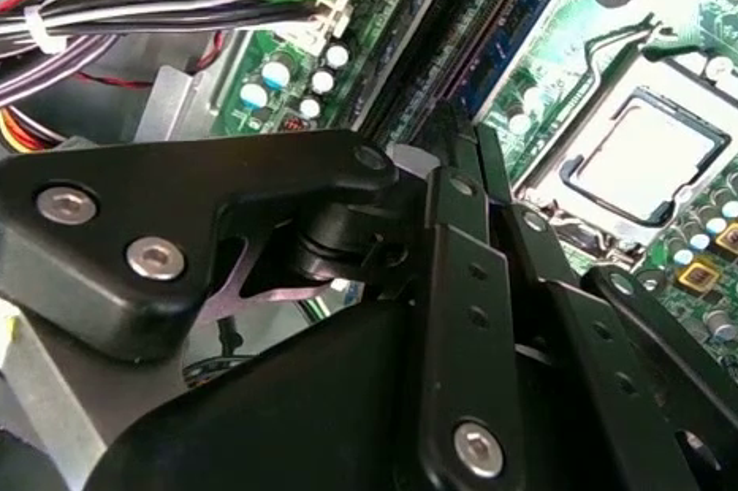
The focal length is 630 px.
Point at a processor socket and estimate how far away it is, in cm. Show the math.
Location: (659, 132)
Edges: (584, 222), (701, 77)
Size in the image = √((701 - 584)² + (222 - 77)²) = 186 px
Actual size ≈ 5.5 cm
Depth = focal length · actual size / size in the image = 630 · 5.5 / 186 = 18.6 cm
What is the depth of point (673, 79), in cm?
17.6
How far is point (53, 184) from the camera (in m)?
0.078
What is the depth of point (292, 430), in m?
0.066
